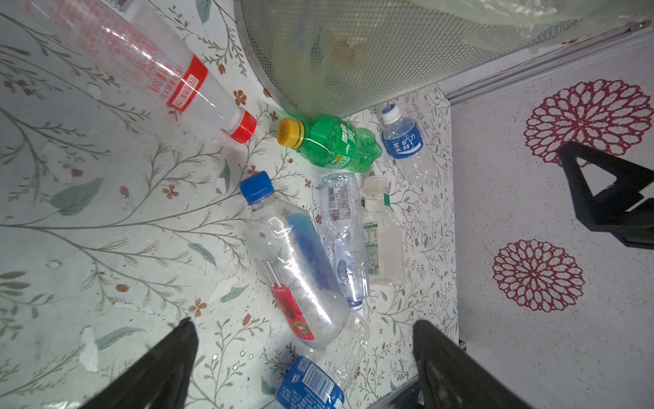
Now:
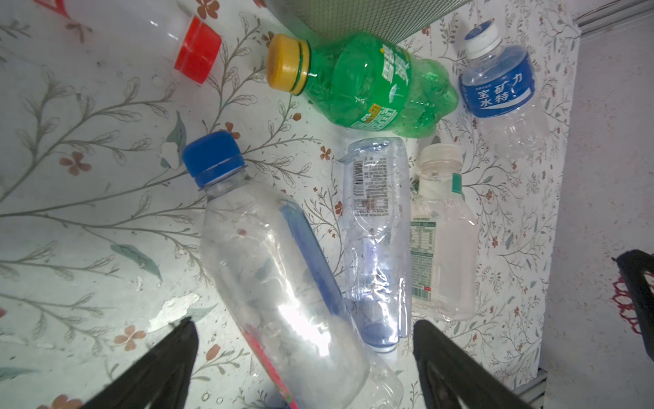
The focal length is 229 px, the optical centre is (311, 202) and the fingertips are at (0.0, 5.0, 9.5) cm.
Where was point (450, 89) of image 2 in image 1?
[376, 145]
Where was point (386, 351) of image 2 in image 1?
[355, 309]
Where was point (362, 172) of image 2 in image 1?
[334, 193]
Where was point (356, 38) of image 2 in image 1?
[327, 120]
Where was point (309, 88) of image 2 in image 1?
[303, 145]
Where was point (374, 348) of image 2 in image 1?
[349, 308]
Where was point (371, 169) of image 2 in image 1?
[339, 191]
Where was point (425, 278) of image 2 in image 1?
[374, 260]
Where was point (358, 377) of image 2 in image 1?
[340, 328]
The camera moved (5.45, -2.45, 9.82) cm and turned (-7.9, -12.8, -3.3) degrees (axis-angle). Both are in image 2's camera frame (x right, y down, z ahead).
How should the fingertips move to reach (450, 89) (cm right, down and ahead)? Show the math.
Same point in image 1: (376, 145)
Lens distortion: small
With the camera's turn undone = (376, 145) rotated by (7.9, 12.8, 3.3) degrees = (446, 108)
Shift in y = 108 − 89 = 19 px
Pixels from centre = 108 − 202 = -94 px
Depth = (focal length × move down − pixels from centre × move ahead) ÷ shift = (229 × (-2.45) − (-94) × 9.82) ÷ 19 = (-561.05 − (-923.08)) ÷ 19 = 362.03 ÷ 19 = 19.1 cm
Right of the camera ≈ 11.6 cm
Down from the camera ≈ -8.8 cm
Offset = (right, down, depth) − fingertips = (11.6, -8.8, 19.1) − (0.0, 5.0, 9.5) = (11.6, -13.8, 9.6) cm
Would the fingertips close on that exact spot? no
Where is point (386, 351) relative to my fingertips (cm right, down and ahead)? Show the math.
Same point in image 1: (355, 309)
Lens distortion: small
With the camera's turn undone = (355, 309) rotated by (7.9, 12.8, 3.3) degrees = (402, 282)
Shift in y = 282 − 351 = -69 px
Pixels from centre = 282 − 202 = 80 px
Depth = (focal length × move down − pixels from centre × move ahead) ÷ shift = (229 × (-2.45) − 80 × 9.82) ÷ (-69) = (-561.05 − 785.6) ÷ (-69) = -1346.65 ÷ (-69) = 19.5 cm
Right of the camera ≈ 6.4 cm
Down from the camera ≈ 11.9 cm
Offset = (right, down, depth) − fingertips = (6.4, 11.9, 19.5) − (0.0, 5.0, 9.5) = (6.4, 6.9, 10.0) cm
Would the fingertips close on that exact spot? no
